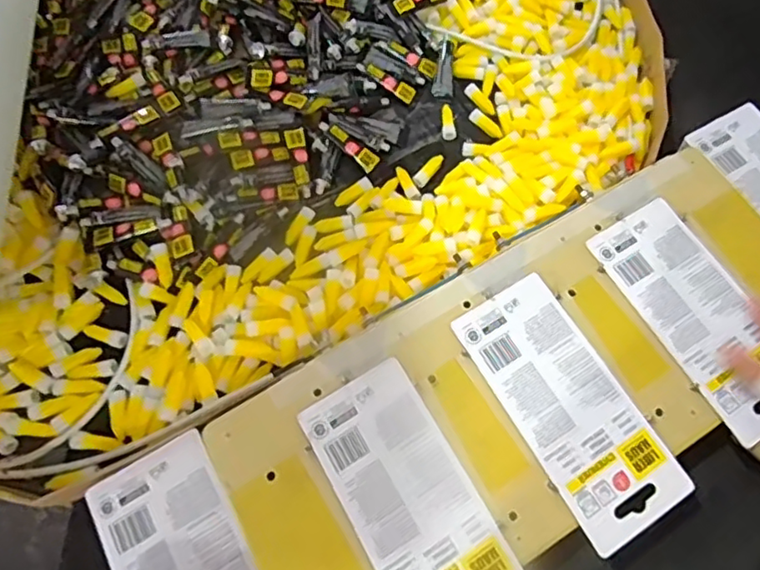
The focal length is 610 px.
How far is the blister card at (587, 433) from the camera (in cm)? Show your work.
Endpoints: (496, 293), (651, 526)
Real size: about 17.0 cm
Apparent size = sqrt((651 - 496)^2 + (526 - 293)^2) = 280 px
Distance = focal length * real size / apparent size = 610 * 17.0 / 280 = 37.0 cm
